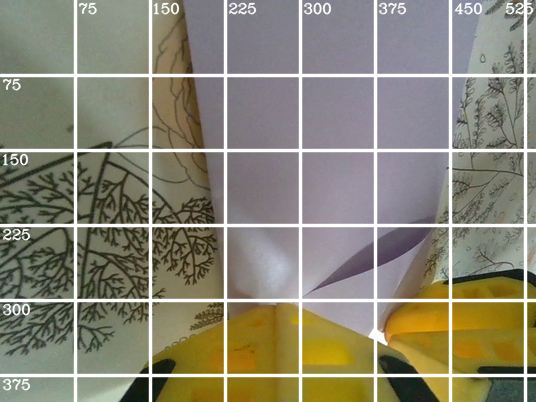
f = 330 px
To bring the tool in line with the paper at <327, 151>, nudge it right.
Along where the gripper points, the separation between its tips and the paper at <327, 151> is 0.016 meters.
